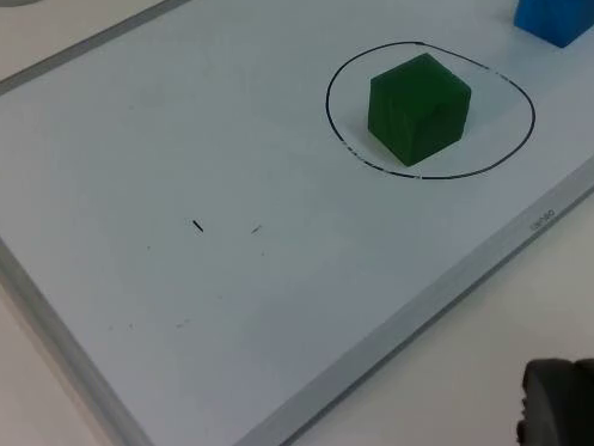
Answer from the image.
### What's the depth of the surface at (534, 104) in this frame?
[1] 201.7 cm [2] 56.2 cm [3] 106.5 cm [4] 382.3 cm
2

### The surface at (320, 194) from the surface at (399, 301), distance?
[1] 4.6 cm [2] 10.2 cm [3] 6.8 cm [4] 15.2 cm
2

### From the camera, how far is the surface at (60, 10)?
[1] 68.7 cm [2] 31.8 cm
1

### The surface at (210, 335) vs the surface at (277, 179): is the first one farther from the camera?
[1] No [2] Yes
1

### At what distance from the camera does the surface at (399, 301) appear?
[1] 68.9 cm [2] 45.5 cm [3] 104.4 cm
2

